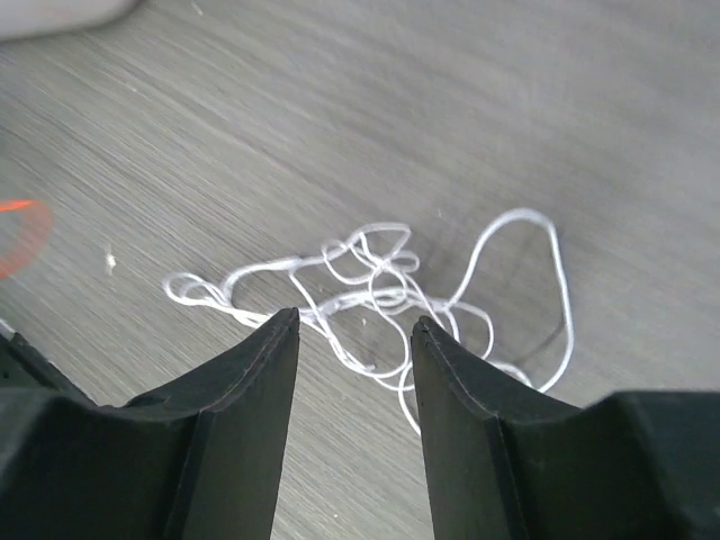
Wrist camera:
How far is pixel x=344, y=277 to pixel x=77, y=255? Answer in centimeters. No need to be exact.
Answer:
21 centimeters
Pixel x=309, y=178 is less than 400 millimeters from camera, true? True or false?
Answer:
True
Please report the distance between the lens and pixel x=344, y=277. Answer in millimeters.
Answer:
271 millimeters
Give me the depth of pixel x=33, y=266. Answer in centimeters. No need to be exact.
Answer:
34 centimeters
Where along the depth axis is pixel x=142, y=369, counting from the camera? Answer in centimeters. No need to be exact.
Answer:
32 centimeters
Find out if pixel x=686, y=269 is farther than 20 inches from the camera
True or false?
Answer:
False
